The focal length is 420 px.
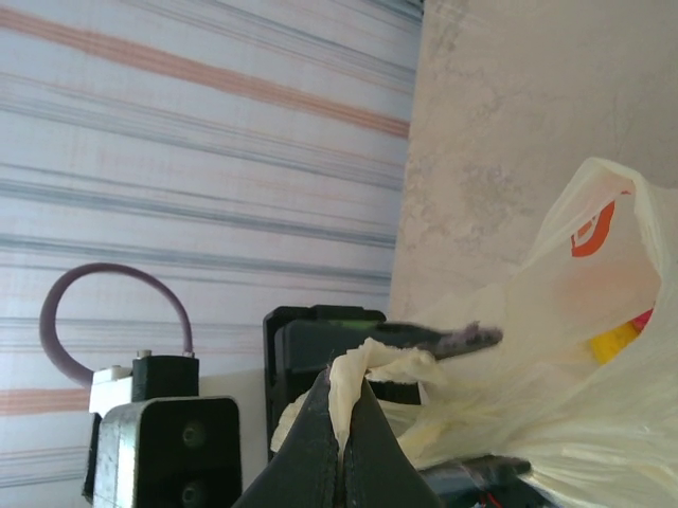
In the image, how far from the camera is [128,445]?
0.124 metres

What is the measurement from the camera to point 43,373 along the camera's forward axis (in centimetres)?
60.3

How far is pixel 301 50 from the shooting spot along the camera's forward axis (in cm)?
73.1

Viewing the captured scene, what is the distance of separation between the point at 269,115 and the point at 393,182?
27.2 cm

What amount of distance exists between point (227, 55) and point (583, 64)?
516mm

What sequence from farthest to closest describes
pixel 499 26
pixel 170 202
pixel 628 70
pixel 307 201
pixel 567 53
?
pixel 307 201, pixel 170 202, pixel 499 26, pixel 567 53, pixel 628 70

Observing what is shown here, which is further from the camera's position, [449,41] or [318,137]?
[318,137]

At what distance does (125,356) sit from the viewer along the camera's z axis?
647mm

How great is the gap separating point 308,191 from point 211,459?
2.106 ft

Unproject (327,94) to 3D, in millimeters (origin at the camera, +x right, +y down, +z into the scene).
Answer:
(-16, -285, 758)

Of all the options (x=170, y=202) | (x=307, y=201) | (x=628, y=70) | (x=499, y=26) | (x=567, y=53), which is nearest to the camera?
(x=628, y=70)

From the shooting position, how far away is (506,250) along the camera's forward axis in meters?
0.522

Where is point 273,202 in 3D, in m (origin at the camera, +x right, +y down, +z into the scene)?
(-0.110, -0.085, 0.731)

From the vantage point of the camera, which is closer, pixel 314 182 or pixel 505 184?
pixel 505 184

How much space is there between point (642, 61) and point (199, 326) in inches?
26.48

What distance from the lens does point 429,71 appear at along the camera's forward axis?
0.713 metres

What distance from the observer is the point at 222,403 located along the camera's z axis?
15.0cm

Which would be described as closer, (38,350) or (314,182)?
(38,350)

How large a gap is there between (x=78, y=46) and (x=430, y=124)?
0.543 metres

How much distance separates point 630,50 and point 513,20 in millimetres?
188

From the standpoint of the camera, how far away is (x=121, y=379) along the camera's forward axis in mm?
153

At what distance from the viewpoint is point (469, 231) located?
58.6cm

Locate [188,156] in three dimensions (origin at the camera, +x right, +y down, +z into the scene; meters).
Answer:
(-0.238, -0.153, 0.666)
